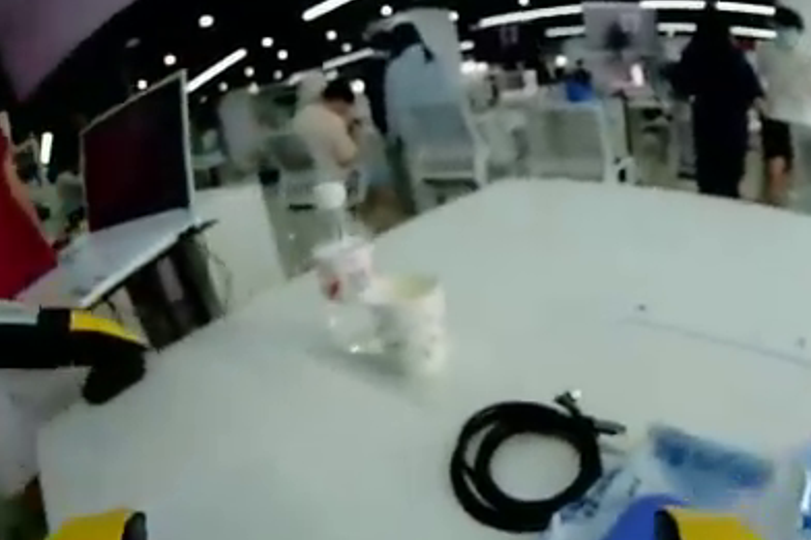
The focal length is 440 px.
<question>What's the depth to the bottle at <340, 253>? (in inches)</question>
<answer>approx. 16 in</answer>
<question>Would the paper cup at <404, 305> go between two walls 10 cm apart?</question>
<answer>yes</answer>
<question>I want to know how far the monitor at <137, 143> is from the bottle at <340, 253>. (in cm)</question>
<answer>approx. 49 cm</answer>
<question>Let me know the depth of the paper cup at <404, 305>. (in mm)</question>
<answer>approx. 373 mm</answer>
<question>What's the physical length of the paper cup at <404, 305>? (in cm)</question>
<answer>approx. 9 cm</answer>
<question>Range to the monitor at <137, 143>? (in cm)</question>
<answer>approx. 60 cm</answer>
